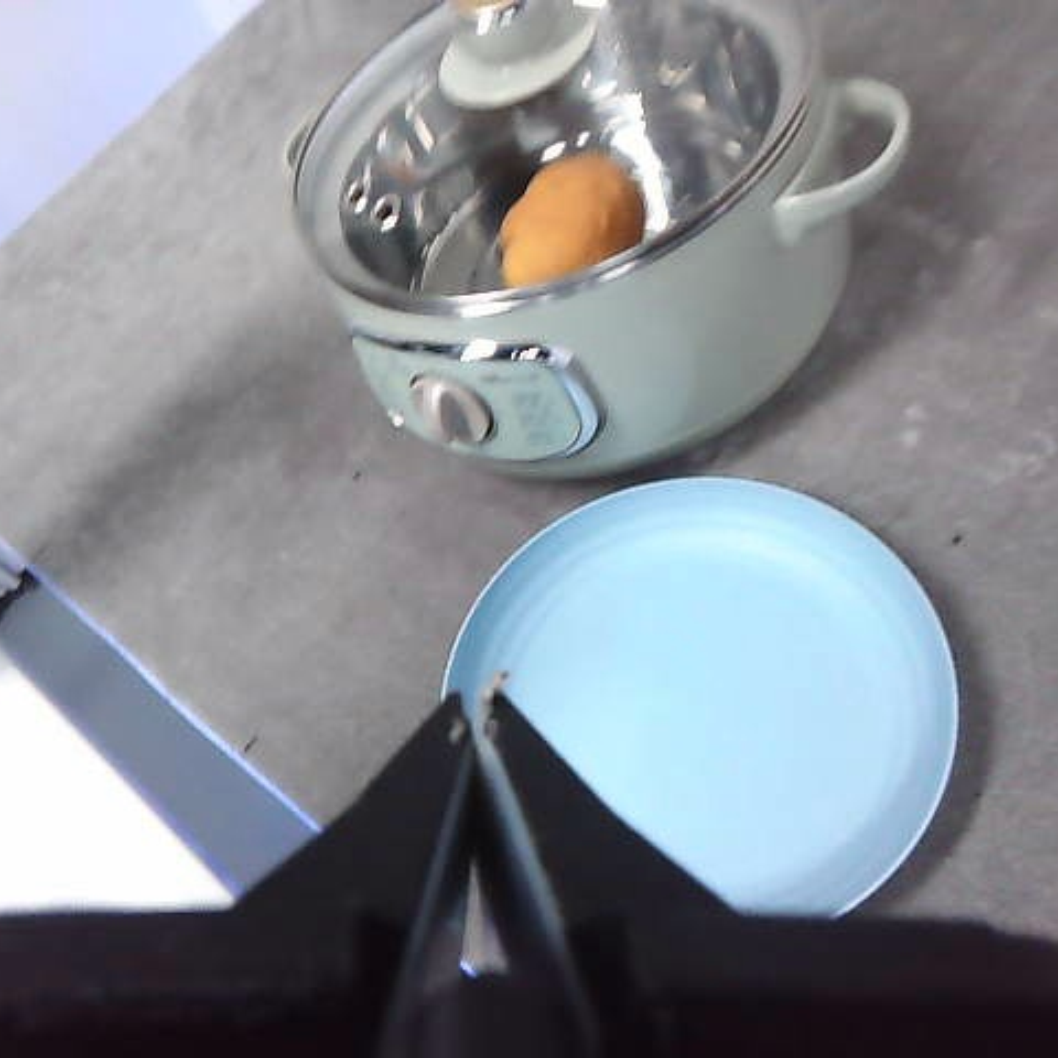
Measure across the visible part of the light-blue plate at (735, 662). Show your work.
True size ≈ 19.3 cm
Edges: (549, 526), (929, 816)
Size in pixels = √((929 - 549)² + (816 - 526)²) = 478 px
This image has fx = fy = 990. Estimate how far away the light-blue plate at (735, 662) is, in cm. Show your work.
Depth = focal length · true size / size in pixels = 990 · 19.3 / 478 = 40.0 cm
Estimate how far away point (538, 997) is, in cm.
8.0
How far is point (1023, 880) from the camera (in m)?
0.34
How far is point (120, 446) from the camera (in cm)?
63.7
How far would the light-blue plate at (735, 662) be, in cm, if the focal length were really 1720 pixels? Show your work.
Depth = focal length · true size / size in pixels = 1720 · 19.3 / 478 = 69.4 cm
